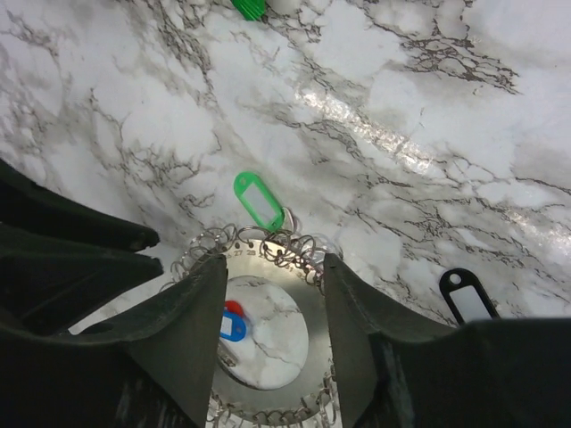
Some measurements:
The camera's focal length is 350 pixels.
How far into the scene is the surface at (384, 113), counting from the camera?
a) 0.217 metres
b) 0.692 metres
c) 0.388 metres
a) 0.217 metres
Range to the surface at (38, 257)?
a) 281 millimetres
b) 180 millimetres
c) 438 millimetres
b) 180 millimetres
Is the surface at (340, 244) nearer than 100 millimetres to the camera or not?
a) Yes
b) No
b) No
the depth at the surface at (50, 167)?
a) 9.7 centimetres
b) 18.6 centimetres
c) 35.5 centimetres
c) 35.5 centimetres
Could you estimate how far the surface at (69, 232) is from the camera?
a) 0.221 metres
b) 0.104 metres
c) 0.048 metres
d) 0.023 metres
a) 0.221 metres
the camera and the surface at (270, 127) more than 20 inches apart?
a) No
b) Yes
a) No
